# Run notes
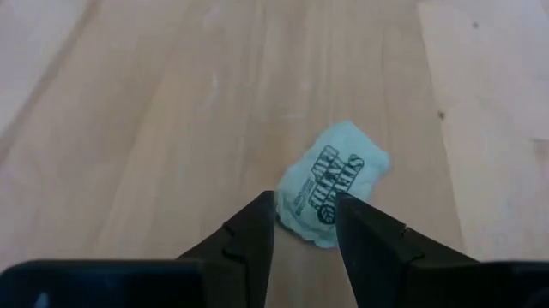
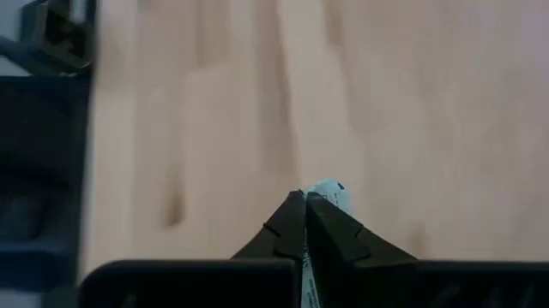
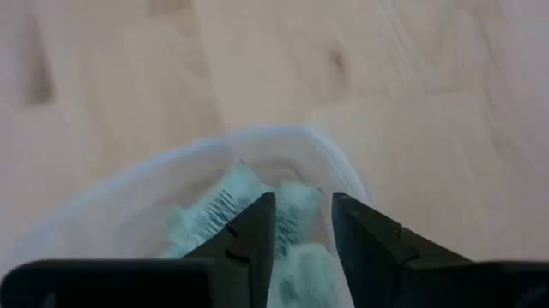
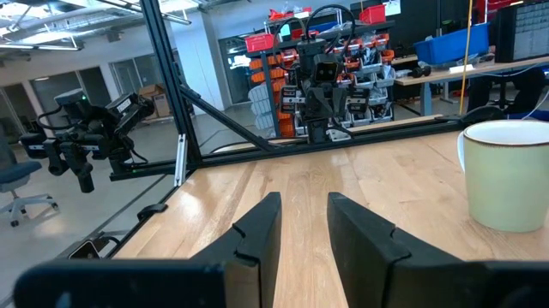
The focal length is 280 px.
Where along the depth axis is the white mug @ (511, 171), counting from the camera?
Around 30.3 cm.
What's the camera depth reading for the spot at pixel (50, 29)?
Around 431.0 cm.
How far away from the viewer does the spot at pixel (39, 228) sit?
Around 250.8 cm.
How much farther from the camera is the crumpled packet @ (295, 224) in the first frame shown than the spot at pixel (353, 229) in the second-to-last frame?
2.1 cm.
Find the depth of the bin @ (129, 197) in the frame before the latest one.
Around 15.7 cm.
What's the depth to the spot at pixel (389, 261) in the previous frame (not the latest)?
Around 6.3 cm.
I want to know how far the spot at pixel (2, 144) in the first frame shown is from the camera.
Around 10.9 cm.
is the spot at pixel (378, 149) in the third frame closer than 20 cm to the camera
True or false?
True.
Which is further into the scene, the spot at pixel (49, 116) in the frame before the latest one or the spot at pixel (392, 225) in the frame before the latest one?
The spot at pixel (49, 116) in the frame before the latest one.
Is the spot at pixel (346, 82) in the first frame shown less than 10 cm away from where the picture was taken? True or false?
False.
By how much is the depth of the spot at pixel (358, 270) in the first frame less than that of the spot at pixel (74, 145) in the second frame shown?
16.5 cm.
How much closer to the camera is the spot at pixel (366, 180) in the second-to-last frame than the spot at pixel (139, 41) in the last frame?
452.2 cm.
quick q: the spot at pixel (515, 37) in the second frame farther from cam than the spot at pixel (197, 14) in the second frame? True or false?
False.
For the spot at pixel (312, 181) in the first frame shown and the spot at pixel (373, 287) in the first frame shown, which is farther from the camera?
The spot at pixel (312, 181) in the first frame shown.
